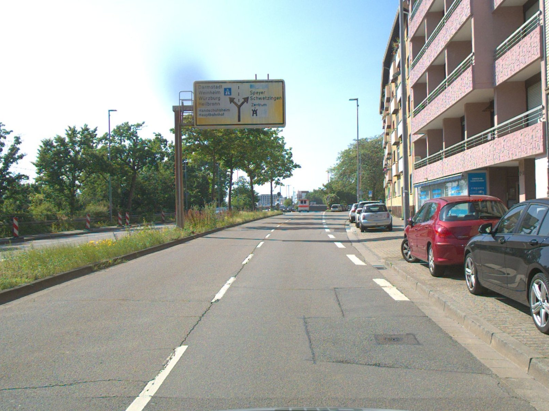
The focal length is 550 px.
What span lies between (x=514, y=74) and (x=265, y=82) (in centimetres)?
1210

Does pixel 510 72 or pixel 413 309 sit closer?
pixel 413 309

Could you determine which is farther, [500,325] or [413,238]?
[413,238]

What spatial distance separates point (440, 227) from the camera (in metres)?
10.4

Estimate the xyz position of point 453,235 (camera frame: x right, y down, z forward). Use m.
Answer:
(3.38, 0.55, 10.40)

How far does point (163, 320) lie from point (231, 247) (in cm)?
1327

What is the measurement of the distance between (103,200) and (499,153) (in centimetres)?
4540

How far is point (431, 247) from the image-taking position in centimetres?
1112

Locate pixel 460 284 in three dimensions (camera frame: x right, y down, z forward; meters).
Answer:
(3.31, 1.34, 9.78)

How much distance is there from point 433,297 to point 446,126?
22553mm

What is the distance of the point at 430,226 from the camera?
36.3ft

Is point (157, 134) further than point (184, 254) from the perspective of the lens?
Yes

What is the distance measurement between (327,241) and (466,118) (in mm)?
8694

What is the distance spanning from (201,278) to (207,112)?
16658 mm

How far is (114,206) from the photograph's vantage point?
54.4 metres

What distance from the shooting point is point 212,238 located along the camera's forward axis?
2613 centimetres

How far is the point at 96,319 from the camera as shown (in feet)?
24.9

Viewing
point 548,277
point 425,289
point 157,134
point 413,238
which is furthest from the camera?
point 157,134

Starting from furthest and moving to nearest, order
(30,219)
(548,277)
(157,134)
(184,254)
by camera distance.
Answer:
(157,134), (30,219), (184,254), (548,277)

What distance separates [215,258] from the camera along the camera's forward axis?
54.4 ft

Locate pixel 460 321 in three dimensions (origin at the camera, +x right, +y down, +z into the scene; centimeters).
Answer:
(251, 149, 742)

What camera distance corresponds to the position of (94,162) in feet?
154

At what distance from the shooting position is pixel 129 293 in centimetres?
989
